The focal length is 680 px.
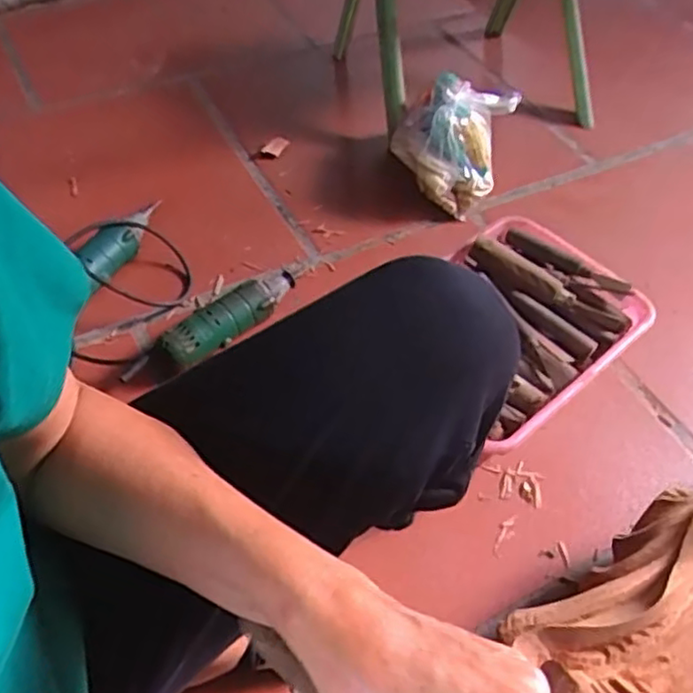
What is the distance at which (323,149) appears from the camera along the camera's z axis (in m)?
1.065

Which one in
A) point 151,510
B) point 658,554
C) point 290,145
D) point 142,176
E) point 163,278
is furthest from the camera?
point 290,145

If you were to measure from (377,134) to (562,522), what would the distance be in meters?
0.698

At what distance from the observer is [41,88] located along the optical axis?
44.27 inches

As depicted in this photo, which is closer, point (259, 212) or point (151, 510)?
point (151, 510)

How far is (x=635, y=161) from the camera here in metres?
1.139

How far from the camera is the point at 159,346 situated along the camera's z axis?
773 millimetres

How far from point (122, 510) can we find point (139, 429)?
0.156 ft

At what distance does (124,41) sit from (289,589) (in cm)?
115.4

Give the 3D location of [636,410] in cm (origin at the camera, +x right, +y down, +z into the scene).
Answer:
(35.5, 7.8, 82.9)

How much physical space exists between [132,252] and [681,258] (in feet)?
2.474

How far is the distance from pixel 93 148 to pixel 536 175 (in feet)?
2.396

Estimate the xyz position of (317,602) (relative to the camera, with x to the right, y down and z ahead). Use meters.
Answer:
(-0.011, 0.101, 0.268)

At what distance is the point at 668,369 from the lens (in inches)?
33.82

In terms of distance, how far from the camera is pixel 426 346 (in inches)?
15.69

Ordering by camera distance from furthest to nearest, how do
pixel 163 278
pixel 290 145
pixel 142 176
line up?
pixel 290 145 > pixel 142 176 > pixel 163 278

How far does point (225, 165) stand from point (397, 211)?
269 millimetres

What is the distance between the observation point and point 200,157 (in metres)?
1.025

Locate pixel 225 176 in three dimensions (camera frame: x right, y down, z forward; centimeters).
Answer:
(-17.9, -25.1, 100.2)

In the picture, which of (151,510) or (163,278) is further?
(163,278)

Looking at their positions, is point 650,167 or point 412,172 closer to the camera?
point 412,172

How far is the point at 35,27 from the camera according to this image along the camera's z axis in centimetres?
116.4

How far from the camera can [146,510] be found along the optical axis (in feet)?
1.076
